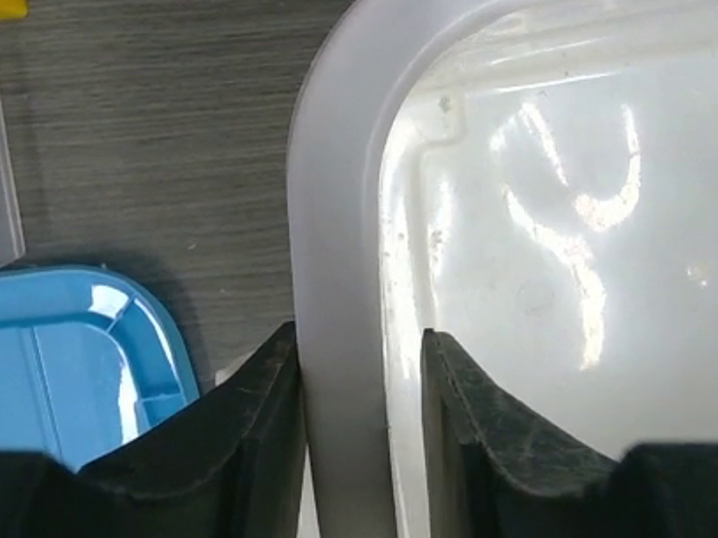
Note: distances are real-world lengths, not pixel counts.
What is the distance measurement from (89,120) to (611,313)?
235 millimetres

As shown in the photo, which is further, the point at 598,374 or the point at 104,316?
the point at 598,374

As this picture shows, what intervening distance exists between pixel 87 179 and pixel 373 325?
0.654ft

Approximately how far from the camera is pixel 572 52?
0.278 metres

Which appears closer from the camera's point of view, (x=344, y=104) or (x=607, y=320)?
(x=344, y=104)

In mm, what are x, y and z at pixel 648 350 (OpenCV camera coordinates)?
(132, 37, 312)

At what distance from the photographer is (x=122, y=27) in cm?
26.7

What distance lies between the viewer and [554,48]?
10.88 inches

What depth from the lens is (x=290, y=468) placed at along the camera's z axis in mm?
107

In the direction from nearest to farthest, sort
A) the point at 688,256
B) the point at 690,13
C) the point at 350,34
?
the point at 350,34 → the point at 690,13 → the point at 688,256

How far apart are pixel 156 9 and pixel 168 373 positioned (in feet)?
0.477

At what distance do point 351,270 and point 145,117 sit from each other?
188 millimetres

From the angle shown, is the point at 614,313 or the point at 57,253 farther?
the point at 614,313

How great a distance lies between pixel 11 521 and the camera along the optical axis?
33 mm

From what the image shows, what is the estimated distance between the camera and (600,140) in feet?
0.941

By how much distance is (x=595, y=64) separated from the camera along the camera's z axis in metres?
0.279

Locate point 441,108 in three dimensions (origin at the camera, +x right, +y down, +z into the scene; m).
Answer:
(0.034, -0.065, 0.280)

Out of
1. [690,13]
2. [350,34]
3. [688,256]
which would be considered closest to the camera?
[350,34]

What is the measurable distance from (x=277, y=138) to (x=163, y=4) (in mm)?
67

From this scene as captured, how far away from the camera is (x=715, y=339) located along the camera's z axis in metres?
0.313

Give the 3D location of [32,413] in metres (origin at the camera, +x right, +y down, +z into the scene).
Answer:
(-0.136, 0.060, 0.290)

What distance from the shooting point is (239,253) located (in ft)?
0.951

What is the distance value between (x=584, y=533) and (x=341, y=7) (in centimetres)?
25.7
